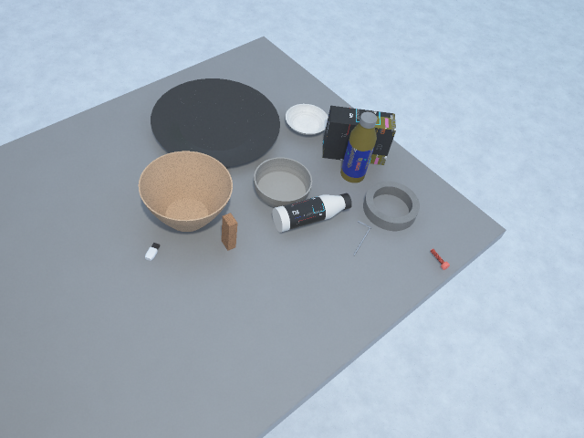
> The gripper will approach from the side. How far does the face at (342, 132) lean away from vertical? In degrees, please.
0 degrees
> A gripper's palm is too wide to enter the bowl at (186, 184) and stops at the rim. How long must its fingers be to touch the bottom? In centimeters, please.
8.1 cm
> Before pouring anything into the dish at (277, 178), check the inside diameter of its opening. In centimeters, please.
10.5 cm
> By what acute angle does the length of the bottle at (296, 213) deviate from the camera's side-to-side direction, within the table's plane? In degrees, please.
24 degrees
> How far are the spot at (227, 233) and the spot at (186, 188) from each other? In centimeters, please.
14.6 cm
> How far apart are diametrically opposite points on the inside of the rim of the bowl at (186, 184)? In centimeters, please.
15.4 cm
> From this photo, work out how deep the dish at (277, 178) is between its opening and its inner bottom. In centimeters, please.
3.1 cm
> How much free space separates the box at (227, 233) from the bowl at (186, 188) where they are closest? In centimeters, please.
0.8 cm
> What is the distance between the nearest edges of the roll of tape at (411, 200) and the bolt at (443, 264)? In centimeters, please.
6.4 cm
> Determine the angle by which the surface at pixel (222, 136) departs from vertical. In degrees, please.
90 degrees
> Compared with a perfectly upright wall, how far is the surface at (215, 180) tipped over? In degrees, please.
25 degrees
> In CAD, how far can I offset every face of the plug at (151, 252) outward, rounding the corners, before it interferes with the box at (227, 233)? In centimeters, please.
10.6 cm
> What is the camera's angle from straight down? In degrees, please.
39 degrees
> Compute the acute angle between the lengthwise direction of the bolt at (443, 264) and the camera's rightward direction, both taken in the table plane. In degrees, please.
59 degrees
